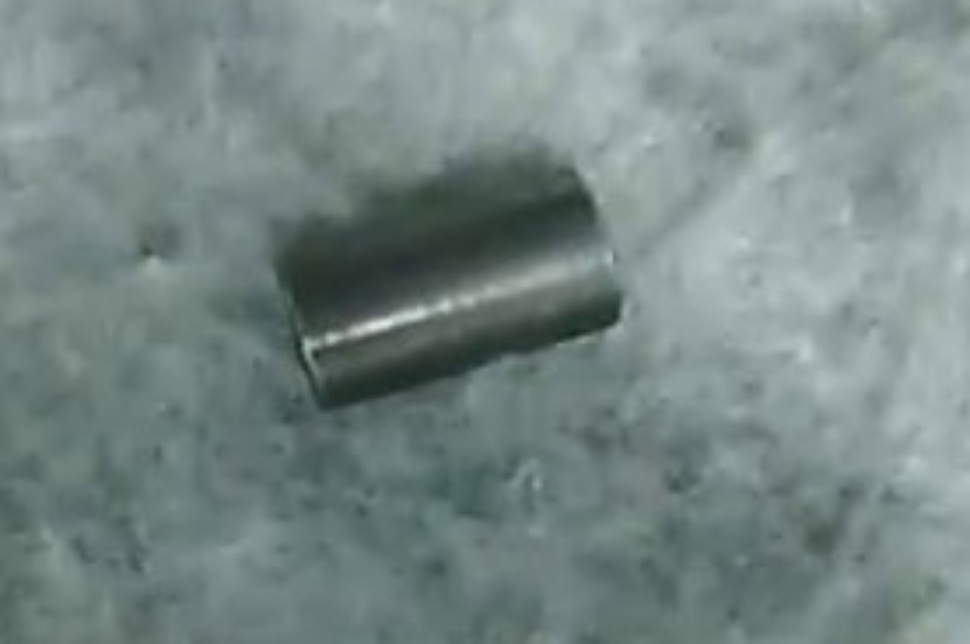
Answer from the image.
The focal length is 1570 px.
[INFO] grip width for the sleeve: 33 millimeters.
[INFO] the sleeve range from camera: 162 millimeters.
